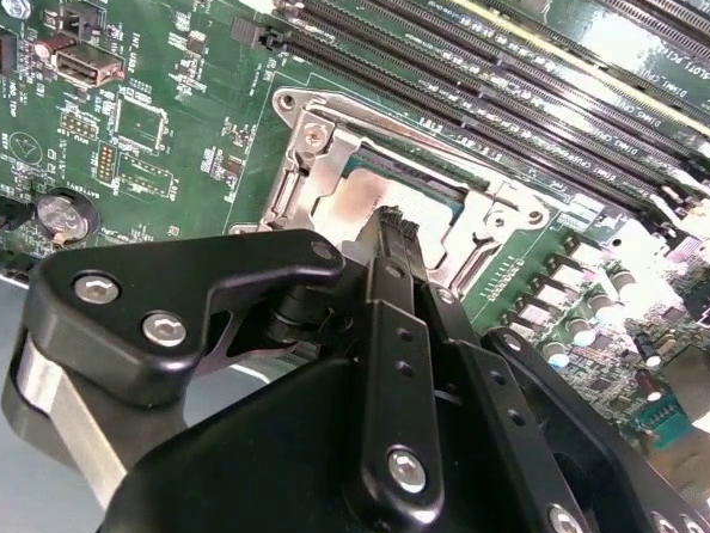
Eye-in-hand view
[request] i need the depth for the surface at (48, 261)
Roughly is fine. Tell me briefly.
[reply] Around 75 millimeters.
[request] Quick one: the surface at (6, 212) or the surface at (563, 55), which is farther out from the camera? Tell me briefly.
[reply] The surface at (6, 212) is the more distant one.
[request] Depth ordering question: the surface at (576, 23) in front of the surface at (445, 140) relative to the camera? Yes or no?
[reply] Yes
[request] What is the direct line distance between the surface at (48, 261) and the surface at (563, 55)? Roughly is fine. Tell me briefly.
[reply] It comes to 139 millimeters.
